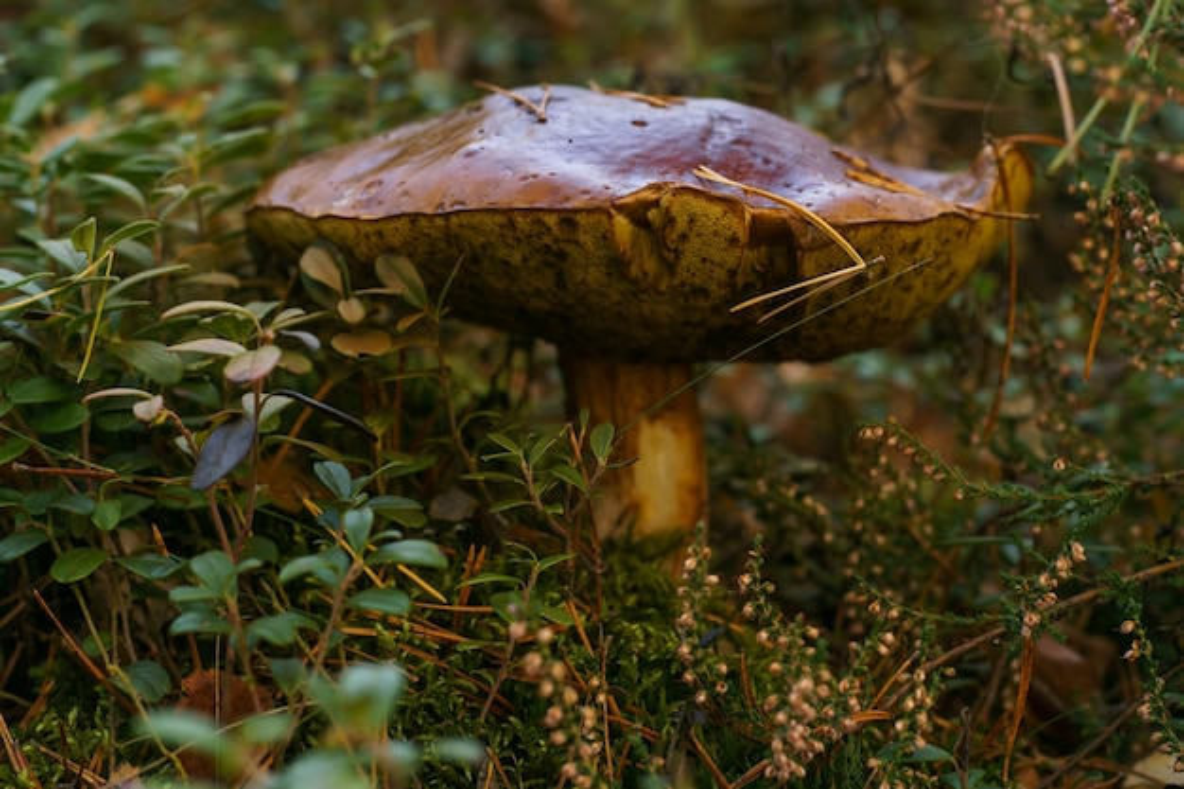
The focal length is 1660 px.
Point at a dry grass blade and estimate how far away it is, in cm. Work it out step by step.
Position in the image: (793, 209)
Endpoints: (700, 165), (867, 262)
Size in pixels = √((867 - 700)² + (262 - 165)²) = 193 px
Actual size ≈ 3.5 cm
Distance = focal length × actual size / size in pixels = 1660 × 3.5 / 193 = 30.1 cm
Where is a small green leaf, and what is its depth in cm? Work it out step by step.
Position in the image: (409, 555)
Endpoints: (369, 555), (447, 557)
Size in pixels = √((447 - 369)² + (557 - 555)²) = 78 px
Actual size ≈ 1.2 cm
Distance = focal length × actual size / size in pixels = 1660 × 1.2 / 78 = 25.5 cm
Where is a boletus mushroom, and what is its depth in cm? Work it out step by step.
Position in the image: (651, 250)
Endpoints: (248, 216), (969, 273)
Size in pixels = √((969 - 248)² + (273 - 216)²) = 723 px
Actual size ≈ 13.7 cm
Distance = focal length × actual size / size in pixels = 1660 × 13.7 / 723 = 31.5 cm
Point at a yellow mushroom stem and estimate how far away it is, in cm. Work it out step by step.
Position in the image: (644, 445)
Endpoints: (619, 362), (670, 534)
Size in pixels = √((670 - 619)² + (534 - 362)²) = 179 px
Actual size ≈ 3.9 cm
Distance = focal length × actual size / size in pixels = 1660 × 3.9 / 179 = 36.2 cm
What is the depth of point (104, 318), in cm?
30.7
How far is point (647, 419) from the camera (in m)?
0.361
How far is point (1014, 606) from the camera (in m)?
0.302
